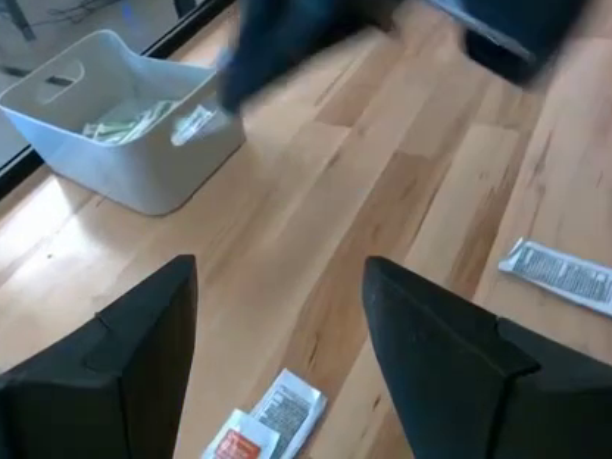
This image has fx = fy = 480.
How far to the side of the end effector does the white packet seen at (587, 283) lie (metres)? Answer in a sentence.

The lateral move that lines the hand up with the white packet seen at (587, 283) is 0.182 m to the right.

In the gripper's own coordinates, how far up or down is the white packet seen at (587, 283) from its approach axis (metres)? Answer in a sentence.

The up/down move of the end effector in its own frame that lines it up with the white packet seen at (587, 283) is 0.079 m down.

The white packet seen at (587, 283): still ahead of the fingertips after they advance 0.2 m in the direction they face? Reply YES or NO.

NO

